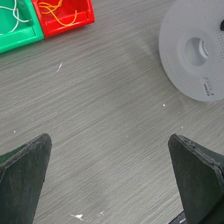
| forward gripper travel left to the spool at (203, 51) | 26 centimeters |
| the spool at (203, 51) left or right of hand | Right |
